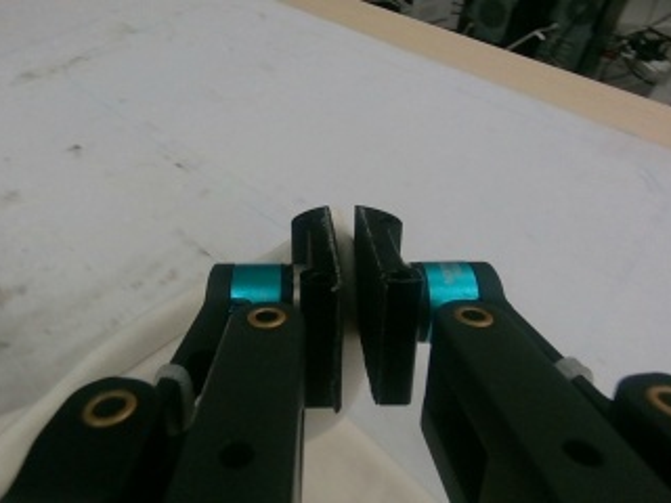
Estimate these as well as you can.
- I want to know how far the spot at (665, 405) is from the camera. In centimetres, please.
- 6.1 cm
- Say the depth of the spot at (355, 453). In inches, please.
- 6.7 in
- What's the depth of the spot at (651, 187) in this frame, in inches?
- 10.6 in
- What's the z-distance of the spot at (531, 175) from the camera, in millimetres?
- 274 mm
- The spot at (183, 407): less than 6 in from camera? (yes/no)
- Yes
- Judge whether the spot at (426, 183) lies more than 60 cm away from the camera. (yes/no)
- No
